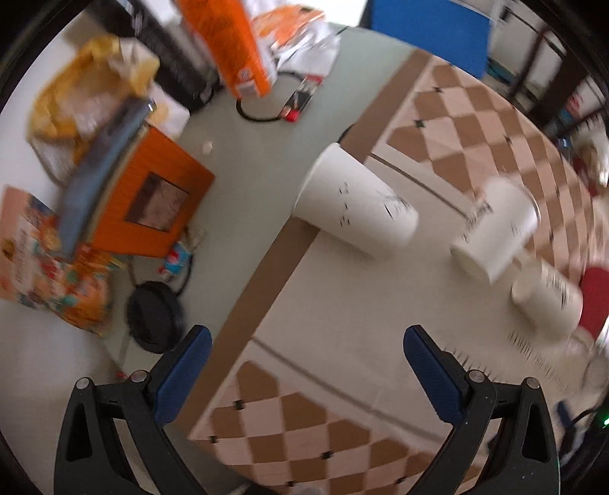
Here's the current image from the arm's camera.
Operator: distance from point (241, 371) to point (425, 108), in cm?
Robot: 38cm
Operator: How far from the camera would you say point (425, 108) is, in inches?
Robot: 9in
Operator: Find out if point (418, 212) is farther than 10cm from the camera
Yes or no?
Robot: yes
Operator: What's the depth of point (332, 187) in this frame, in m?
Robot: 0.16m
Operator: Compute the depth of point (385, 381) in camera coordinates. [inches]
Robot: 8in
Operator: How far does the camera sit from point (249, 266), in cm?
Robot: 24cm
